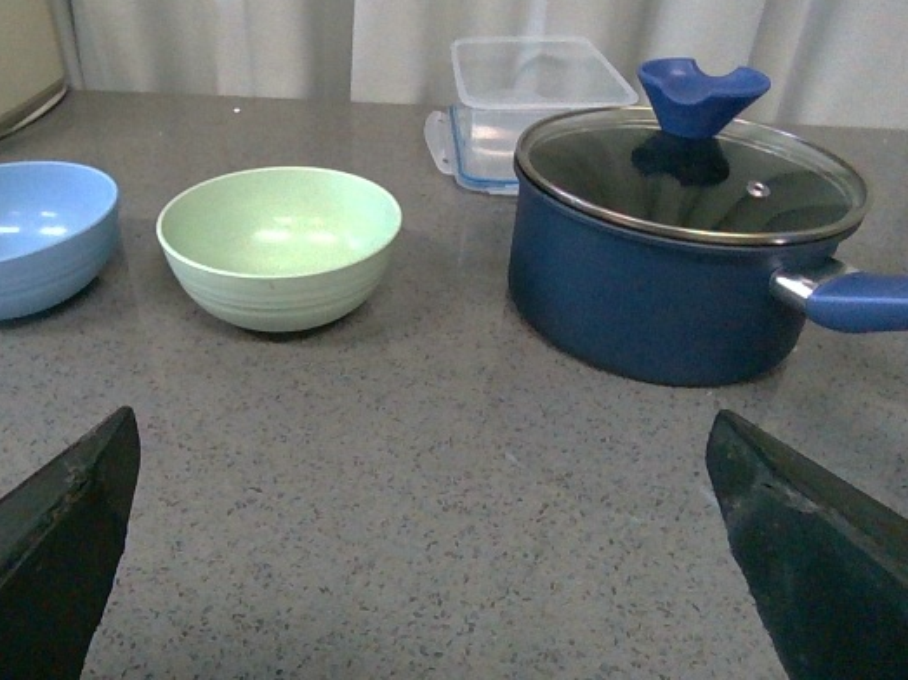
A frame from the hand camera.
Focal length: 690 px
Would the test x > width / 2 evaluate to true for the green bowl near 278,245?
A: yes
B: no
B
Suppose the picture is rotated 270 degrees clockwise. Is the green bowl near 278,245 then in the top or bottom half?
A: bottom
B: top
A
